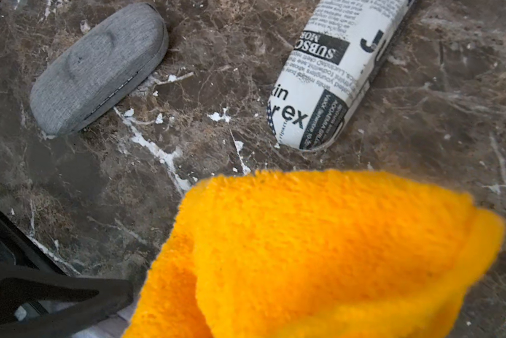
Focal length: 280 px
(1) How long does the dark grey eyeglass case measure from end to end?
A. 25.0 cm
B. 38.6 cm
C. 16.1 cm
D. 10.4 cm
Solution: C. 16.1 cm
(2) For this photo, is the dark grey eyeglass case or the fluffy orange cloth closer to the camera?
A. the fluffy orange cloth
B. the dark grey eyeglass case
Solution: A. the fluffy orange cloth
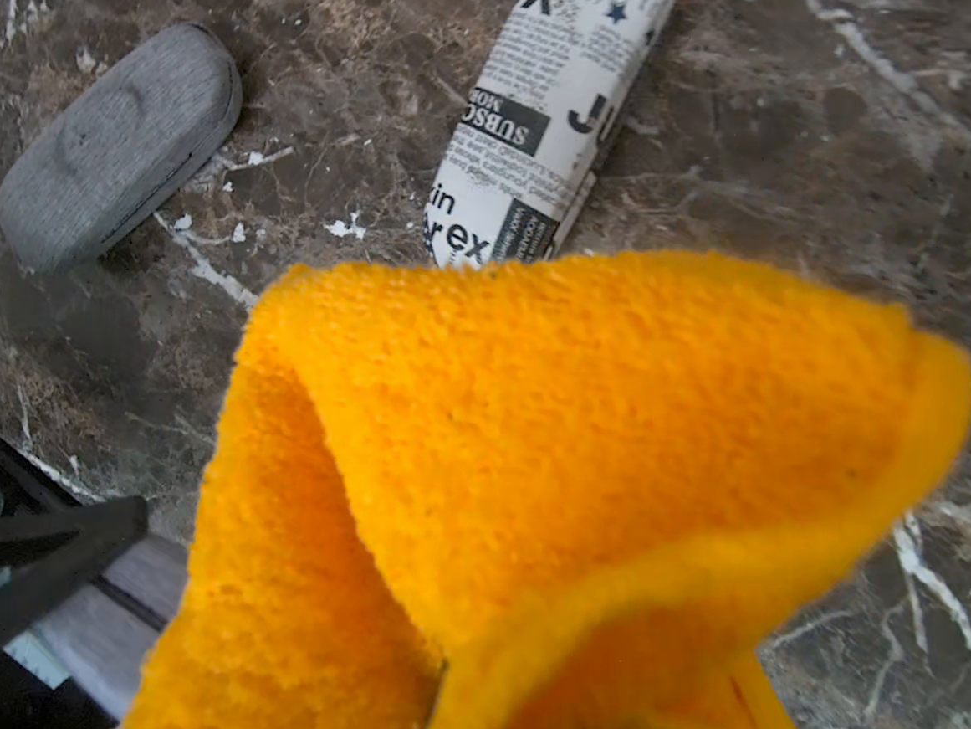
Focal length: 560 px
(3) For this photo, is the dark grey eyeglass case or the orange terry cloth closer to the camera?
A. the dark grey eyeglass case
B. the orange terry cloth
Solution: B. the orange terry cloth
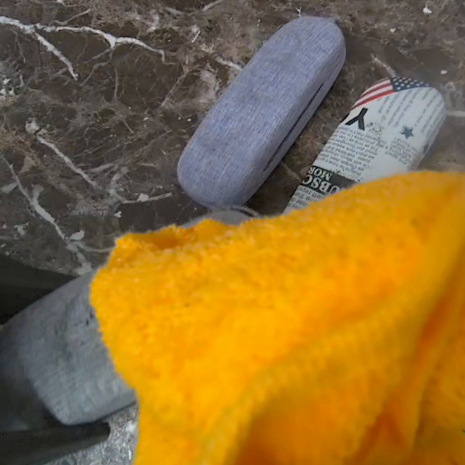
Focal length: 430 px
(4) For this photo, is the grey case or the cloth at (313, 339) closer to the camera?
A. the cloth
B. the grey case
Solution: A. the cloth
